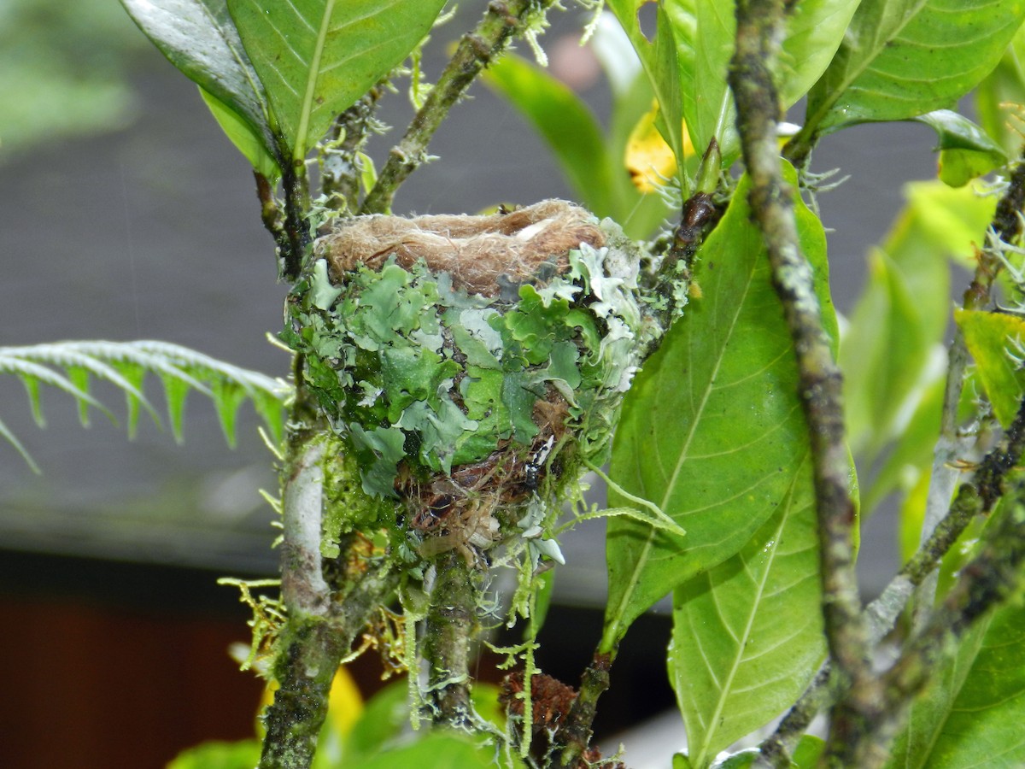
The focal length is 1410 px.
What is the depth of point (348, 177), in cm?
23.4
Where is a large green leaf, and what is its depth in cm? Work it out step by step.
Pixel: (709, 419)
Edge pixels: (606, 648), (791, 173)
Size in pixels = sqrt((791 - 606)^2 + (648 - 173)^2) = 510 px
True size: about 7.8 cm
Distance = focal length * true size / size in pixels = 1410 * 7.8 / 510 = 21.6 cm
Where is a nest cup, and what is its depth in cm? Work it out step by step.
Pixel: (471, 360)
Edge pixels: (348, 446), (629, 243)
Size in pixels = sqrt((629 - 348)^2 + (446 - 243)^2) = 347 px
True size: about 5.3 cm
Distance = focal length * true size / size in pixels = 1410 * 5.3 / 347 = 21.5 cm
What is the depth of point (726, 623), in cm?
23.5
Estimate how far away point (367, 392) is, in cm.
21.1
